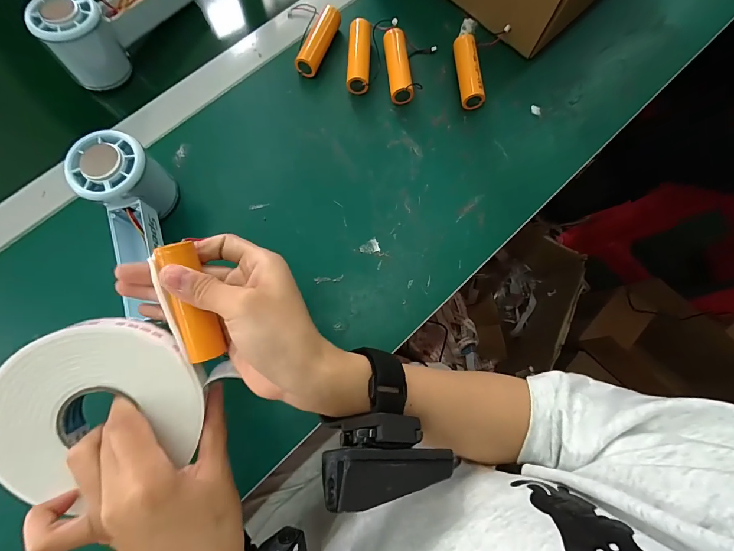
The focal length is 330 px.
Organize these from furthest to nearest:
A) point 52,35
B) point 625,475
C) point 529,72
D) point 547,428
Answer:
1. point 529,72
2. point 52,35
3. point 547,428
4. point 625,475

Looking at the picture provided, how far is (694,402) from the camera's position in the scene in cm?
20.0

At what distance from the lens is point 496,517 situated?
18.6 centimetres

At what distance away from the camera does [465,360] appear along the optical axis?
871mm

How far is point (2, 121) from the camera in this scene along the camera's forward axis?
2.148 ft

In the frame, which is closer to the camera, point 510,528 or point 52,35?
point 510,528

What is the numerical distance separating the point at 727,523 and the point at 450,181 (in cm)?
27.4

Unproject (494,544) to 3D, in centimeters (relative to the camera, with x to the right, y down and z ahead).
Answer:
(6.7, 14.0, 17.5)

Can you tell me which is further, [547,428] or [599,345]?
[599,345]

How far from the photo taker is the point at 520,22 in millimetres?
332

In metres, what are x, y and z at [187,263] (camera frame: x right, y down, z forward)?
(-0.107, -0.007, 0.198)

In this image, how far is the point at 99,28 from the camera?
0.995ft

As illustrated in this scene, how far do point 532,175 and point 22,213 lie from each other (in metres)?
0.475

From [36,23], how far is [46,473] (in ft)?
1.158

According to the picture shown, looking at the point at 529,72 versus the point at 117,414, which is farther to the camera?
the point at 529,72

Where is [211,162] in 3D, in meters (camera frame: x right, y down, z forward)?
(-0.149, -0.108, 0.320)

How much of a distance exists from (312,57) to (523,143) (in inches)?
8.84

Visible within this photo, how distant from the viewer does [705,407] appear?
0.197 m

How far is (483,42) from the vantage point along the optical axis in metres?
0.355

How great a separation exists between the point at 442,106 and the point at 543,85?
4.58 inches

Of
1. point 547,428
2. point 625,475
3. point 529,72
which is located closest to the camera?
point 625,475

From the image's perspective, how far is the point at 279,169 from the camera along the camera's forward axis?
1.048 feet

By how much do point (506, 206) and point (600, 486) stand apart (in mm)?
225
